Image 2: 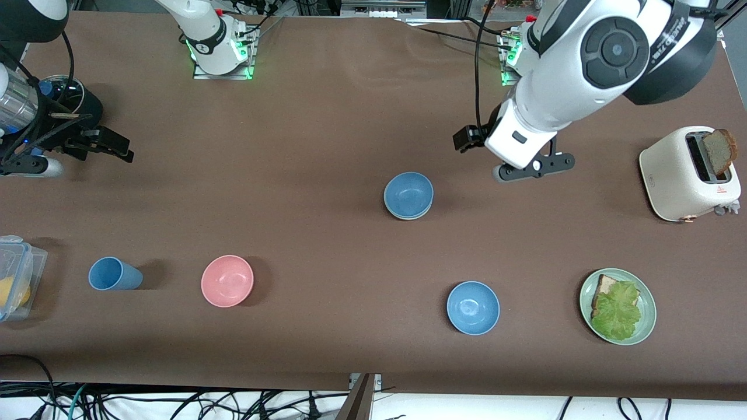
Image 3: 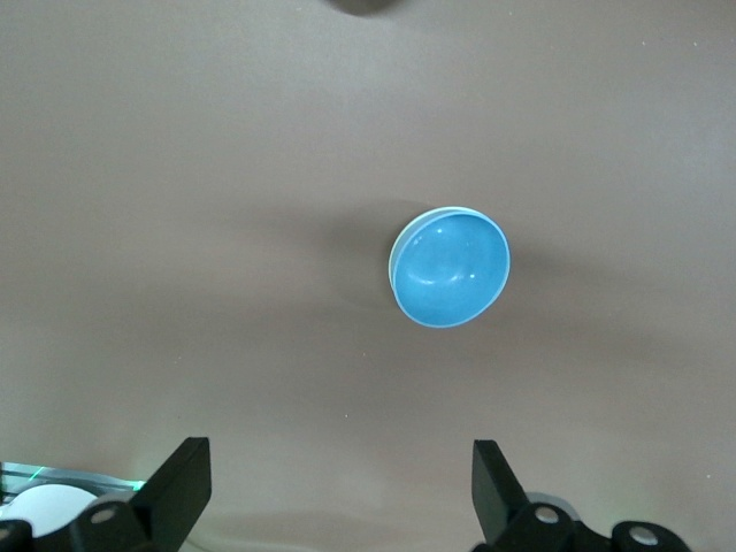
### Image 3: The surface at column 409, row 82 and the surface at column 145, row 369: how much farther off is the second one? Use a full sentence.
Subtracting the depth of the surface at column 409, row 82 from that of the surface at column 145, row 369 gives 101 mm.

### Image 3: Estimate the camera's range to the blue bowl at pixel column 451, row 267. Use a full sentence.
The camera is separated from the blue bowl at pixel column 451, row 267 by 536 mm.

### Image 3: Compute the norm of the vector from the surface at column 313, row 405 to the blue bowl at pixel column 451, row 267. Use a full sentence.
The estimated distance from the blue bowl at pixel column 451, row 267 to the surface at column 313, row 405 is 266 mm.

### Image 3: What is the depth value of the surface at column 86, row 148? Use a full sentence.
Seen from the camera, the surface at column 86, row 148 lies at a depth of 477 mm.

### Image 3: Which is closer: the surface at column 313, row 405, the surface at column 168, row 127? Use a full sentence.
From the camera's viewpoint, the closer of the surface at column 313, row 405 and the surface at column 168, row 127 is the surface at column 168, row 127.

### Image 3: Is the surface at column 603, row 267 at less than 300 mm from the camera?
No

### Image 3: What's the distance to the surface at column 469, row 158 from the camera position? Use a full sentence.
From the lens, the surface at column 469, row 158 is about 506 mm away.

